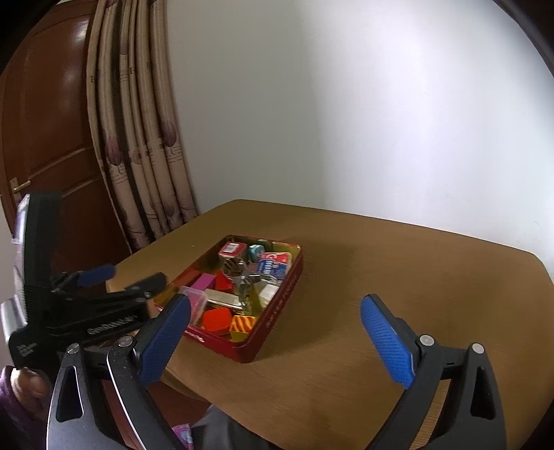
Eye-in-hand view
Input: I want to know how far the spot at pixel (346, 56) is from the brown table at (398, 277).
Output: 574 mm
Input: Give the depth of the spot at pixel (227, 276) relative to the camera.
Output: 384 mm
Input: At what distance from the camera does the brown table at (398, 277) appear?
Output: 366 mm
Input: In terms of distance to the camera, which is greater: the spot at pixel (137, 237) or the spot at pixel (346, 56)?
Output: The spot at pixel (137, 237)
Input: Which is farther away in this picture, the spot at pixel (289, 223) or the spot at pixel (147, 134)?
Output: The spot at pixel (147, 134)
